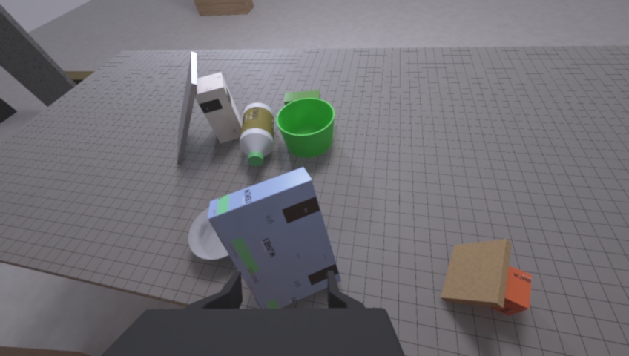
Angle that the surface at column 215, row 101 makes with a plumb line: 0°
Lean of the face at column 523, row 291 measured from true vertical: 90°
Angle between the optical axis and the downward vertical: 38°
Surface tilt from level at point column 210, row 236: 0°
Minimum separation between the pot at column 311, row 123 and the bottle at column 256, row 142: 1.8 cm
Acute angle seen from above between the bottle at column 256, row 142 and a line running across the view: 85°
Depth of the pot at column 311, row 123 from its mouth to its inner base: 6.6 cm
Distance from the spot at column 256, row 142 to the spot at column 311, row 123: 15.5 cm
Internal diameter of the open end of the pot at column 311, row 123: 11.3 cm
